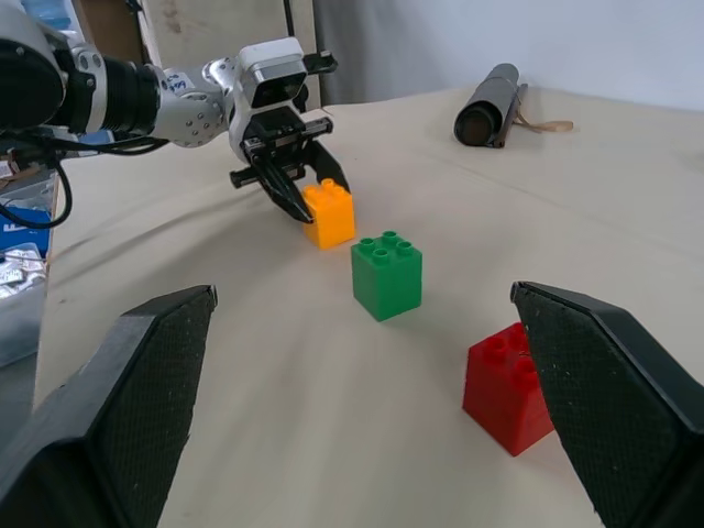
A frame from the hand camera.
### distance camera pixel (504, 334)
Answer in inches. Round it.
About 7 inches.

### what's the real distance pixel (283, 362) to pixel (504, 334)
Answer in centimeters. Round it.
About 12 centimeters.

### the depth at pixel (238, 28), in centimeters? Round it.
About 100 centimeters.

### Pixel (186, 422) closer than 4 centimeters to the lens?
No.

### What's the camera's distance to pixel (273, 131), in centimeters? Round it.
About 34 centimeters.

